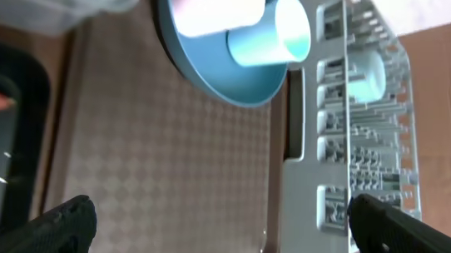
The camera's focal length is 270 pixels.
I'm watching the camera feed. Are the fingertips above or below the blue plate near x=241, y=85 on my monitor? below
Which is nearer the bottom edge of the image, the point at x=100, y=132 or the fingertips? the fingertips
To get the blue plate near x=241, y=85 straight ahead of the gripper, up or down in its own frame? down
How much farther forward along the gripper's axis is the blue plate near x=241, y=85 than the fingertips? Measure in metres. roughly 0.256m
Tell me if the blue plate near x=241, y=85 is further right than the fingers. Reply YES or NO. YES
